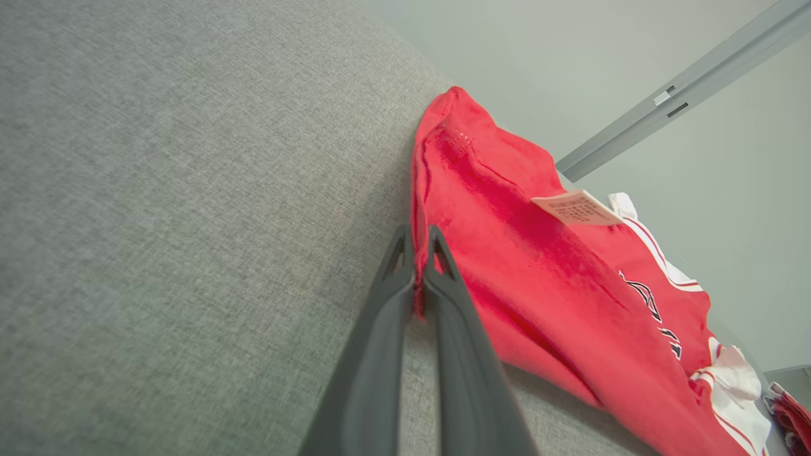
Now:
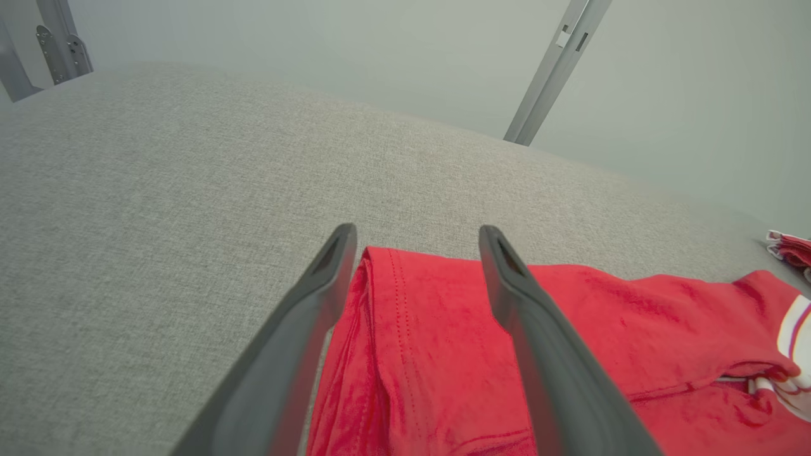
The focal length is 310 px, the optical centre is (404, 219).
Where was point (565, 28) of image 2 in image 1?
[670, 89]
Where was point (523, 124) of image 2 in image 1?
[577, 163]
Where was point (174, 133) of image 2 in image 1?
[239, 33]
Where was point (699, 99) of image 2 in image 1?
[749, 215]
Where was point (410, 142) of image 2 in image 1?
hidden
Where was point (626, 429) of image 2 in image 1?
on the gripper
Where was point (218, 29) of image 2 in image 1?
out of view
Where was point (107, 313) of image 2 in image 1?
[72, 321]
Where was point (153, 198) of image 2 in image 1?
[189, 128]
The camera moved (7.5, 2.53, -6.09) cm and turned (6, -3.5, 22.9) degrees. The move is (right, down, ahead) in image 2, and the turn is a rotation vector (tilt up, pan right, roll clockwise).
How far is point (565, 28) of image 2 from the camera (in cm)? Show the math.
Match in image 1: (670, 89)
Lens distortion: too large to triangulate
Depth by eye ≈ 59.1 cm
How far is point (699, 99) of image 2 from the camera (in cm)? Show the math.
Match in image 1: (749, 215)
Lens distortion: too large to triangulate
Depth by eye ≈ 65.6 cm
